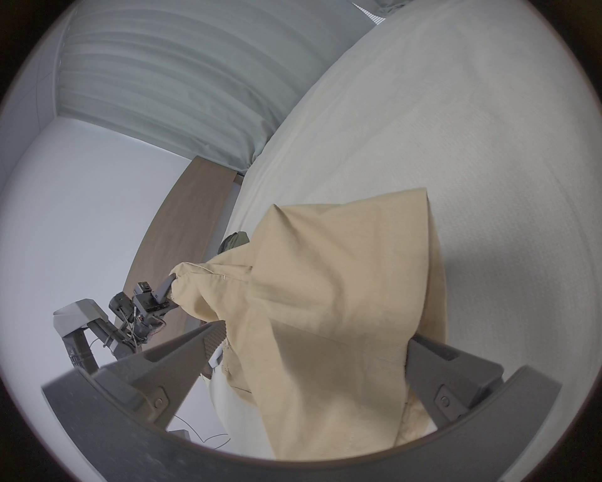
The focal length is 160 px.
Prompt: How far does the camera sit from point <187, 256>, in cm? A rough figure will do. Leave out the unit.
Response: 85

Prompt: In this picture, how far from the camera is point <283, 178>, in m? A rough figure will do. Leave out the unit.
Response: 0.39

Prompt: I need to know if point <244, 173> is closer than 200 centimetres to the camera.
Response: yes

